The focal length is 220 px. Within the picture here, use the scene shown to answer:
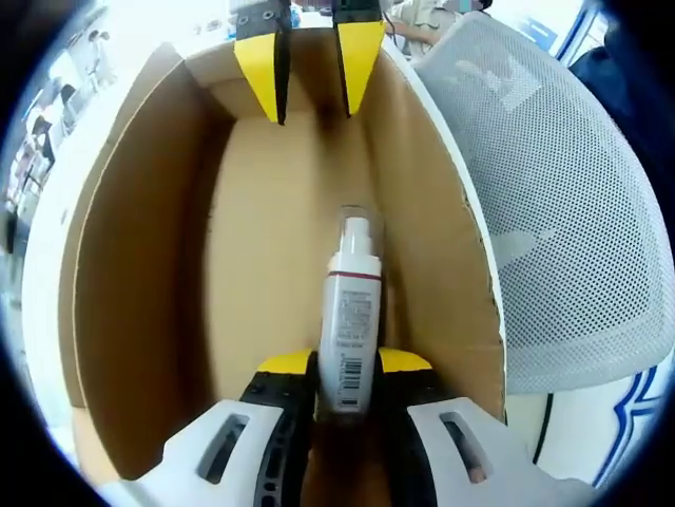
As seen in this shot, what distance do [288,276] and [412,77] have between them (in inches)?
11.85

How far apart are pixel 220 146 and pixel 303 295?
0.500ft

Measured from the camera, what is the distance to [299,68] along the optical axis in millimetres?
134

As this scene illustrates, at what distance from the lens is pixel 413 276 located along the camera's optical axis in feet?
0.354

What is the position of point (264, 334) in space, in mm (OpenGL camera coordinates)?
(-49, -50, -121)

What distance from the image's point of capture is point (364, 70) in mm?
71

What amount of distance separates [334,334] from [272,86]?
0.385ft

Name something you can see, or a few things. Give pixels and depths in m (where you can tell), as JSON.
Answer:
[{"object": "open shoe box", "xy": [137, 243]}, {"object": "bottle", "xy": [349, 326], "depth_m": 0.101}]

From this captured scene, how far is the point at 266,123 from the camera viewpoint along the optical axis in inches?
6.91

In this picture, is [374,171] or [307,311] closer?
[307,311]

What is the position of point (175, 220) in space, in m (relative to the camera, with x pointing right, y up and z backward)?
(-0.125, 0.023, -0.127)

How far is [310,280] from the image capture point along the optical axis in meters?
0.134

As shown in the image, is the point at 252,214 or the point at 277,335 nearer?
the point at 277,335

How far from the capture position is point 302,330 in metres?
0.124

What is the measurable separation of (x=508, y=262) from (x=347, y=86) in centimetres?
17.7

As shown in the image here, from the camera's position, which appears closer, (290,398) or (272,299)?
(290,398)

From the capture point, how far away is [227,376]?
10.8 cm

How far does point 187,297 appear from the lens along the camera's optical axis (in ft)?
0.397
